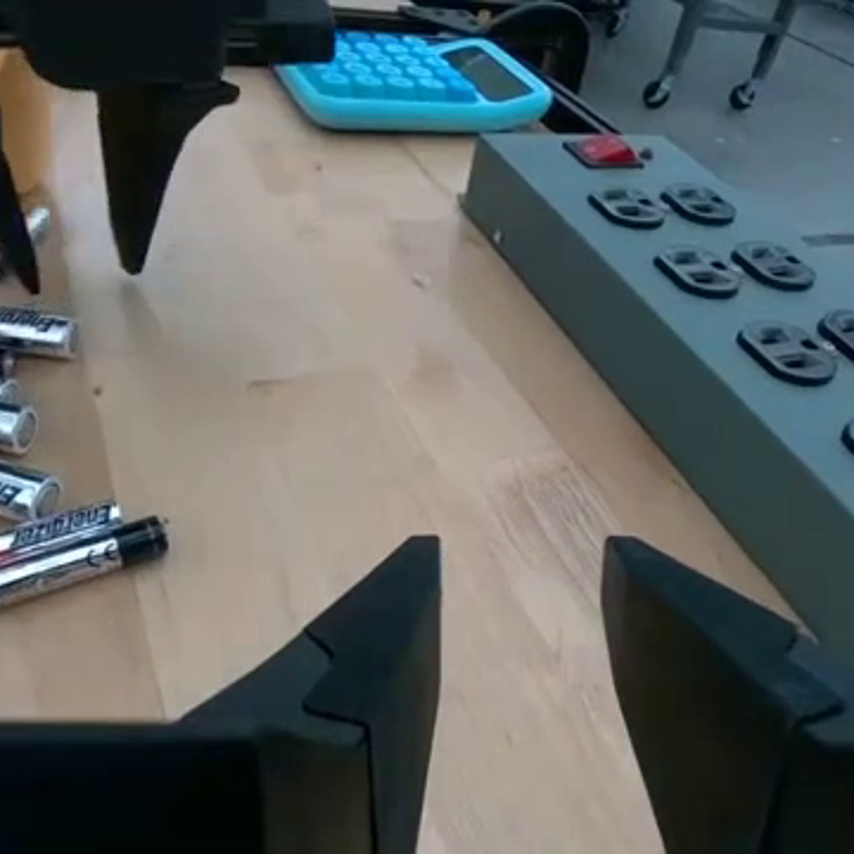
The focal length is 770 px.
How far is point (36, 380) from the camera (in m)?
0.238
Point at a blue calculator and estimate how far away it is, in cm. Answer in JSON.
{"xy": [413, 84], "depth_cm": 42.8}
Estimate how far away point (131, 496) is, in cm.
21.2
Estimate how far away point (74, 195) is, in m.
0.326
